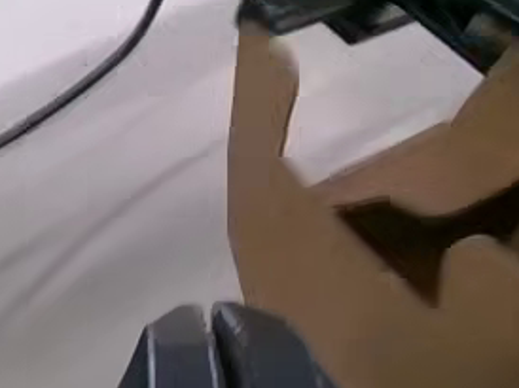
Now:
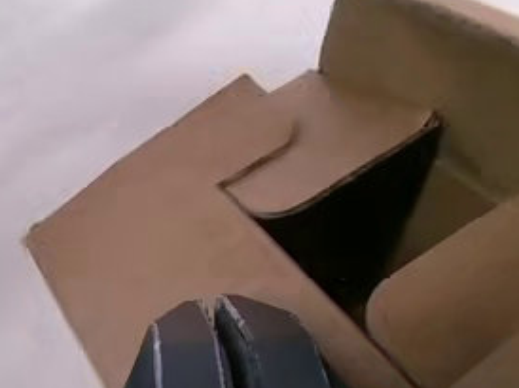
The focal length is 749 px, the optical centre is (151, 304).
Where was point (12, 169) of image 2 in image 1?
[156, 184]
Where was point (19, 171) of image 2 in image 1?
[163, 187]
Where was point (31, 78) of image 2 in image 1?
[168, 105]
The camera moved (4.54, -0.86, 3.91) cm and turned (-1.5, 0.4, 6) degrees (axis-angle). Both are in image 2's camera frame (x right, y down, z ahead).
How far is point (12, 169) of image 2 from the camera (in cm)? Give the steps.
In image 1: (156, 184)
Lens distortion: small
Corrected for the turn = (156, 184) rotated by (1.5, -0.4, -6) degrees = (137, 164)
Shift in x = 137 - 12 = 125 px
Pixels from centre = 137 - 151 = -14 px
Depth = (focal length · move right - pixels from centre · move ahead) / shift = (749 · 4.54 - (-14) · 3.91) / 125 = (3400.46 - (-54.74)) / 125 = 3455.2 / 125 = 27.6 cm
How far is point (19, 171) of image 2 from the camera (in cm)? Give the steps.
In image 1: (163, 187)
Lens distortion: small
Corrected for the turn = (163, 187) rotated by (1.5, -0.4, -6) degrees = (144, 167)
Shift in x = 144 - 19 = 125 px
Pixels from centre = 144 - 151 = -7 px
Depth = (focal length · move right - pixels from centre · move ahead) / shift = (749 · 4.54 - (-7) · 3.91) / 125 = (3400.46 - (-27.37)) / 125 = 3427.83 / 125 = 27.4 cm
